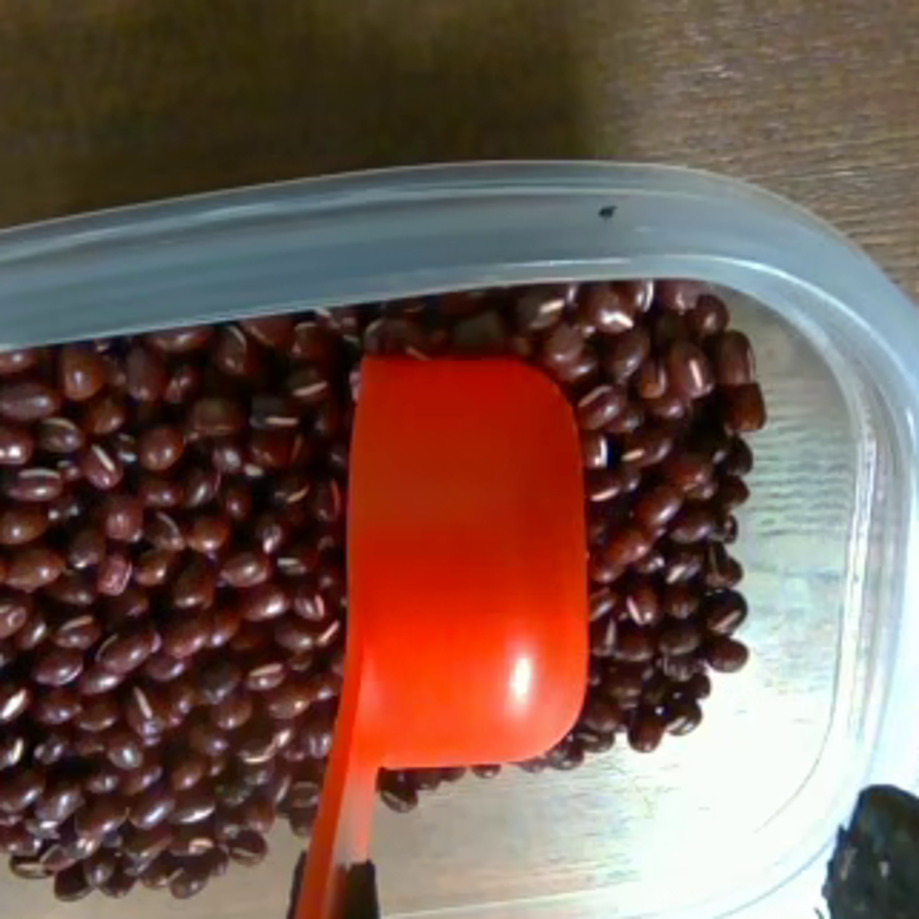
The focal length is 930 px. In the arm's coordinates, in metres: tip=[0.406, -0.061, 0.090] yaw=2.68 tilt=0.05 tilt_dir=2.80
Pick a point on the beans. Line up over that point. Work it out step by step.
Beans: pixel (70, 602)
Going straight down, the gripper lands at: (396, 719)
Error right in the image: about -0.045 m
Error up in the image: about 0.002 m
Image right, in the arm's axes = (cos(yaw), sin(yaw)) = (cos(2.68), sin(2.68)) = (-0.895, 0.445)
Image up, in the arm's axes = (-sin(yaw), cos(yaw)) = (-0.445, -0.895)
Move = error right * image right + error up * image up = -0.045 * (-0.895, 0.445) + 0.002 * (-0.445, -0.895) = (0.039, -0.022) m
New position = tip + move = (0.406, -0.061) + (0.039, -0.022) = (0.445, -0.083) m
Distance to move = sqrt(0.039^2 + (-0.022)^2) = 0.045 m
Lined up to begin with (within 0.02 m)? 0.045 >= 0.02, so no
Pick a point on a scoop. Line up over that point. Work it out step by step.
Scoop: pixel (465, 556)
Going straight down, the gripper lands at: (396, 719)
Error right in the image: about 0.009 m
Error up in the image: about 0.019 m
Image right, in the arm's axes = (cos(yaw), sin(yaw)) = (cos(2.68), sin(2.68)) = (-0.895, 0.445)
Image up, in the arm's axes = (-sin(yaw), cos(yaw)) = (-0.445, -0.895)
Move = error right * image right + error up * image up = 0.009 * (-0.895, 0.445) + 0.019 * (-0.445, -0.895) = (-0.017, -0.013) m
New position = tip + move = (0.406, -0.061) + (-0.017, -0.013) = (0.389, -0.074) m
Distance to move = sqrt((-0.017)^2 + (-0.013)^2) = 0.021 m
Lined up to begin with (within 0.02 m)? 0.021 >= 0.02, so no
